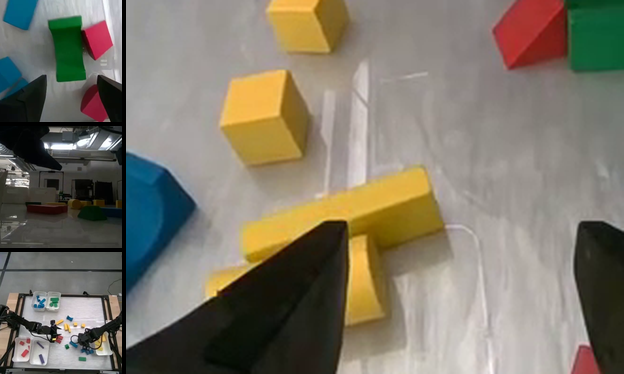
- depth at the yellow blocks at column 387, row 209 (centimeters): 22.9
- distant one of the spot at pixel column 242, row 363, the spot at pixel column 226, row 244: spot at pixel column 226, row 244
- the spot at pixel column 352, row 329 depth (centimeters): 23.1
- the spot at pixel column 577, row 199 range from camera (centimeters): 23.8
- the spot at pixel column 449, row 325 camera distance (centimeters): 22.3
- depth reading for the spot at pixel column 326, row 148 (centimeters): 28.9
